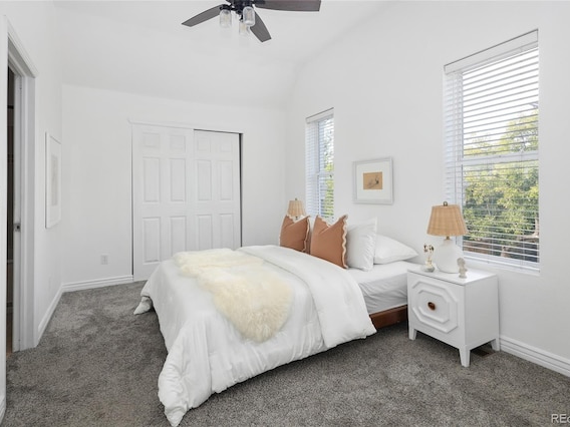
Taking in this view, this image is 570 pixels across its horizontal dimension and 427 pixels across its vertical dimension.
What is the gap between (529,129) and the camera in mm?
2206

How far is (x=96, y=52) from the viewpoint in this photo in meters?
3.79

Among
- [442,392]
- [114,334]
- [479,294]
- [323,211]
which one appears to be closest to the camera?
[442,392]

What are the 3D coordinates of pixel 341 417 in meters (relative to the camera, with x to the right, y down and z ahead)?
(0.29, 1.04, 1.66)

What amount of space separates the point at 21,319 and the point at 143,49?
3061 millimetres

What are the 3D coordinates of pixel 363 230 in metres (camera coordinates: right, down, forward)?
(0.69, 0.14, 2.84)

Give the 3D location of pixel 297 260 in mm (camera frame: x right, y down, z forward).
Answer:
(109, 394, 2775)

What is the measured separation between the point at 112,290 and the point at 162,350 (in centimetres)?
196

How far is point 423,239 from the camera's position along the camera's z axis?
293 cm

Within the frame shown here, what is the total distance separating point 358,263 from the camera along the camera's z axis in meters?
2.73

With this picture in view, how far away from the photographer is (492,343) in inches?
91.9

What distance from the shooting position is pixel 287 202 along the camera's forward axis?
529cm

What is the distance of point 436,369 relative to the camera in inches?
81.8

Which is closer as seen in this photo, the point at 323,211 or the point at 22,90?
the point at 22,90

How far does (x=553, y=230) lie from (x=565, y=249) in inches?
5.2

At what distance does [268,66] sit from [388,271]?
10.9 feet

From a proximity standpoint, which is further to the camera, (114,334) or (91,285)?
(91,285)

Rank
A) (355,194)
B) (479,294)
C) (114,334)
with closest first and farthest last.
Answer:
1. (479,294)
2. (114,334)
3. (355,194)

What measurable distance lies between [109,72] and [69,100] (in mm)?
583

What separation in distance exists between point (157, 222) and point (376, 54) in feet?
11.2

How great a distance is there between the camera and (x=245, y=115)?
5.05m

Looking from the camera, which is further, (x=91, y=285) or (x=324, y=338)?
(x=91, y=285)

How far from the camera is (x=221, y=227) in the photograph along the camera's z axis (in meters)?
4.97
